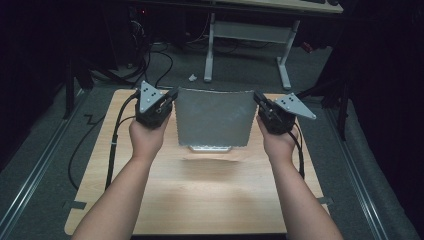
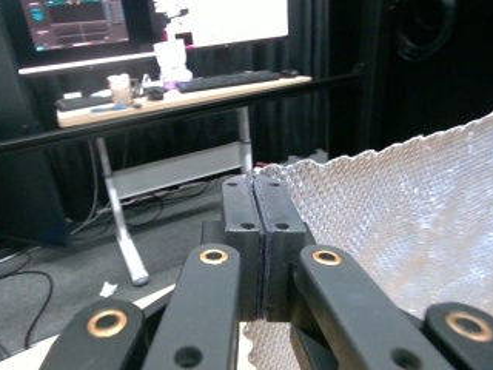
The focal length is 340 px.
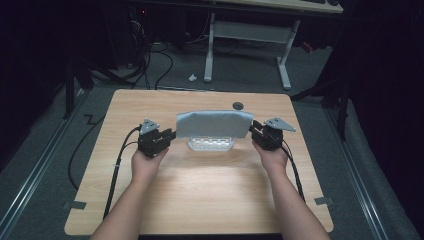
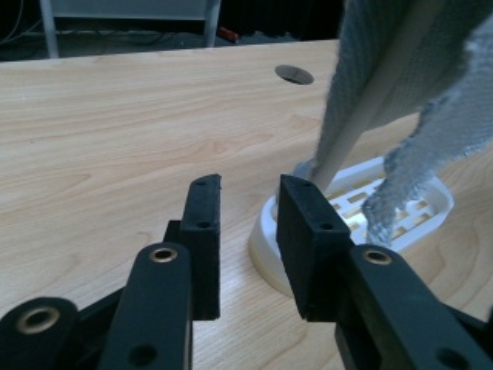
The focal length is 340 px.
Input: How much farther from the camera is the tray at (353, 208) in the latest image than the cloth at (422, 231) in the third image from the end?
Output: 0.2 ft.
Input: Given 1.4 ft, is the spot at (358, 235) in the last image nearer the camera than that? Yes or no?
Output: Yes.
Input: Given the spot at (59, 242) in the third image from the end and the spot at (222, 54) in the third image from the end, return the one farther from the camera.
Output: The spot at (222, 54) in the third image from the end.
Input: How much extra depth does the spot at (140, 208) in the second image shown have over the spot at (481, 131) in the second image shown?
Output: Roughly 5.8 ft.
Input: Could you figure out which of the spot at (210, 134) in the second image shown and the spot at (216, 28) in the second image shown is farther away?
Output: The spot at (210, 134) in the second image shown.
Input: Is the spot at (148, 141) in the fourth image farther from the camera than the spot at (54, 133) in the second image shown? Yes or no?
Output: No.
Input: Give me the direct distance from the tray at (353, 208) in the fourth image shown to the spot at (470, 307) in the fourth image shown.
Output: Roughly 0.3 ft.
